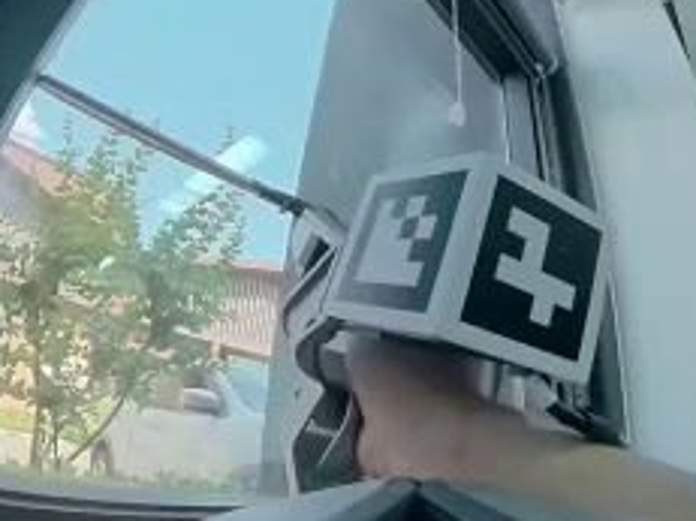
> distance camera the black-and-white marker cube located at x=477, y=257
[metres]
The depth is 0.139 metres.
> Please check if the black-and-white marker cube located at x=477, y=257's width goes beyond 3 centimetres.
Yes
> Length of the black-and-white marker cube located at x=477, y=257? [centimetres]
Around 9.8 centimetres, longest side.
